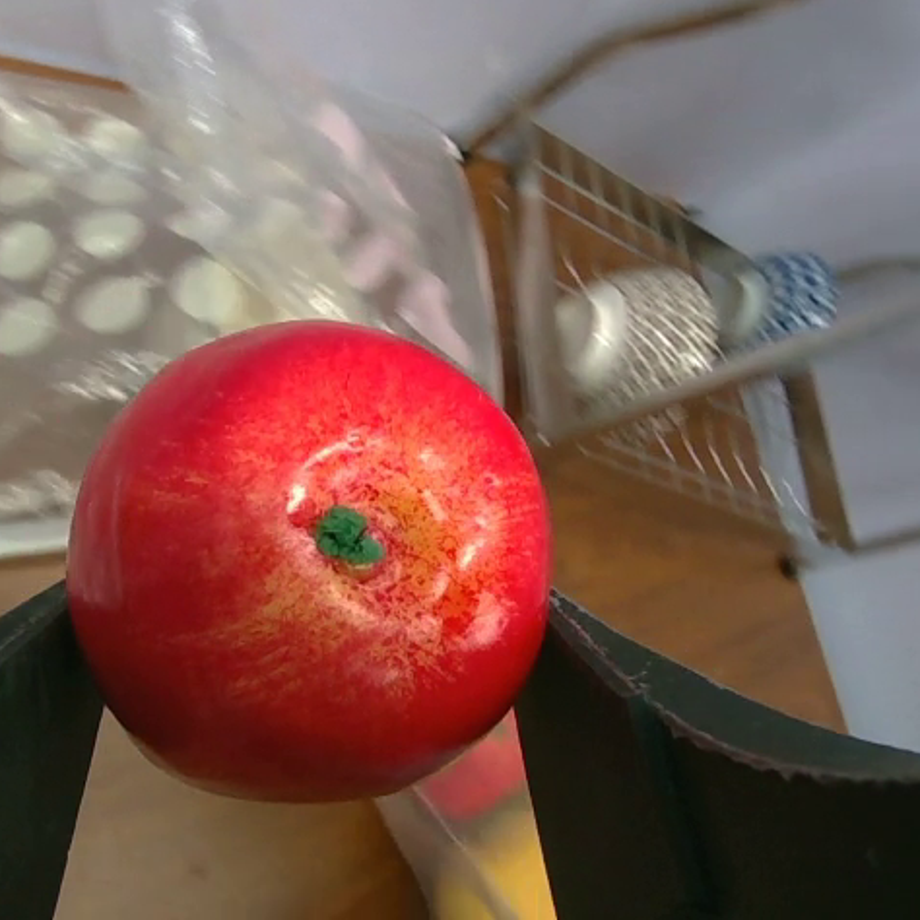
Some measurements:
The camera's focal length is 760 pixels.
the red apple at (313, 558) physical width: 3 in.
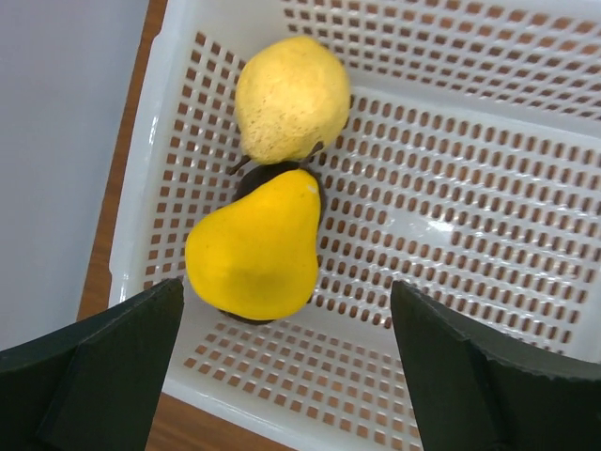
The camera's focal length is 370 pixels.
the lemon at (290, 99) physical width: 3 in.
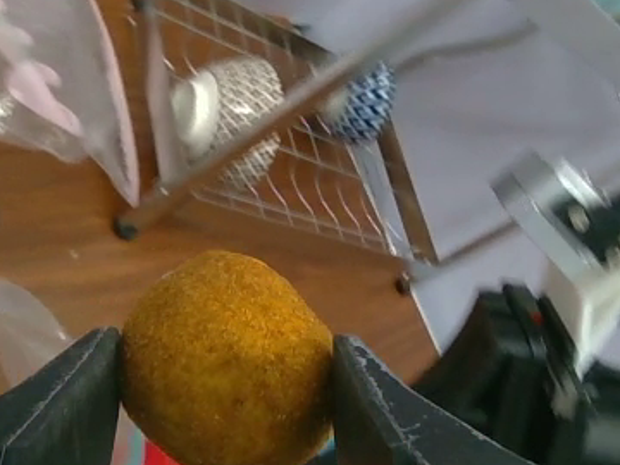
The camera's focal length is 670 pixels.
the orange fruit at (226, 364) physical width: 2 in.
